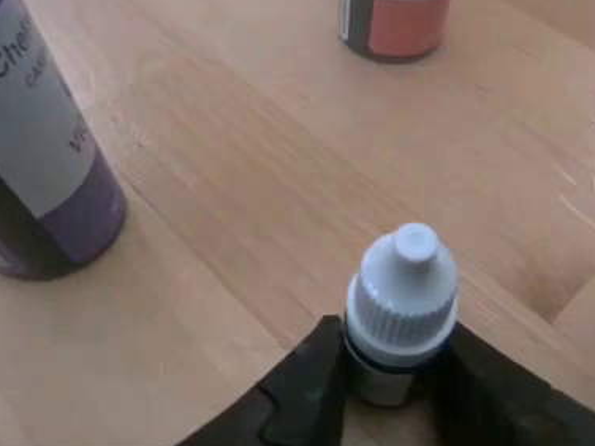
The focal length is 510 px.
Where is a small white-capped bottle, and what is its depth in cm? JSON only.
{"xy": [402, 288], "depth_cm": 7.9}
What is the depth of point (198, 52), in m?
0.17
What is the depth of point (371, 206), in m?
0.14
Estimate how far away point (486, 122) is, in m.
0.15
